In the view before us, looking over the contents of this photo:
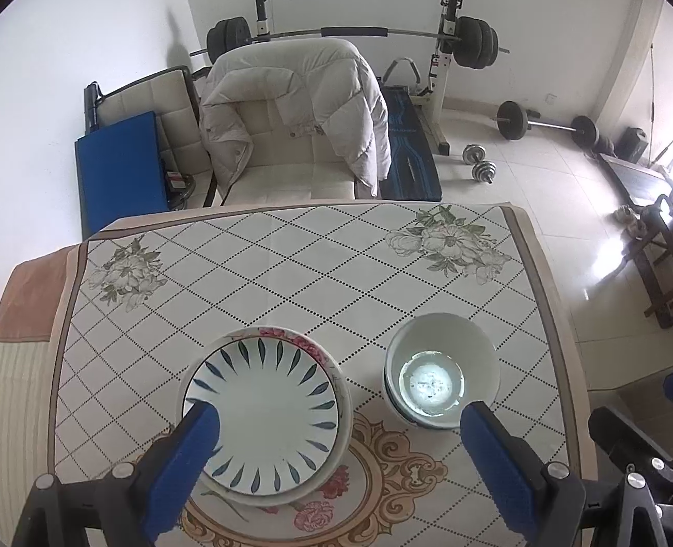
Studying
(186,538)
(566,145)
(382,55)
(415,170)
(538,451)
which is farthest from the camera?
(566,145)

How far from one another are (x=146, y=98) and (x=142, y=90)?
0.039m

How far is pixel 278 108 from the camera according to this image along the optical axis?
0.846 m

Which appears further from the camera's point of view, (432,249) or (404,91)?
(404,91)

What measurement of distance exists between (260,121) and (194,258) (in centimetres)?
61.2

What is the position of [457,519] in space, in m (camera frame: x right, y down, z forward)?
(0.142, 0.277, 0.263)

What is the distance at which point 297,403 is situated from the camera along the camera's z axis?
327 mm

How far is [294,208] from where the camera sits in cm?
50.4

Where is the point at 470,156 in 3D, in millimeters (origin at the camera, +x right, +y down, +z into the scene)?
(737, -672, 1576)

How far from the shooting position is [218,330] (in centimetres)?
40.0

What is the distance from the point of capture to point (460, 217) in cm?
48.7

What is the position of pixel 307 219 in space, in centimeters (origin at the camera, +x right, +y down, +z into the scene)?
(-4.5, -8.5, 49.1)

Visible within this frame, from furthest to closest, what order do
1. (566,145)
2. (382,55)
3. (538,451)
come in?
(566,145), (382,55), (538,451)

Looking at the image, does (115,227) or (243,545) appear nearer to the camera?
(243,545)

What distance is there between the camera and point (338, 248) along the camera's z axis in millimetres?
460

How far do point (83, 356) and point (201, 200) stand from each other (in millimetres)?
689

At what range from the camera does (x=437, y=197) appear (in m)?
1.363

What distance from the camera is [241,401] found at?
0.331m

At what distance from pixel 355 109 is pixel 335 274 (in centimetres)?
60.2

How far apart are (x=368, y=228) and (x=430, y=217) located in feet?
0.339

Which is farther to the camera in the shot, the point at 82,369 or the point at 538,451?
the point at 82,369

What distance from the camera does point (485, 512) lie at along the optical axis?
263 millimetres

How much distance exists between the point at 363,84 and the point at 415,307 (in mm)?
681
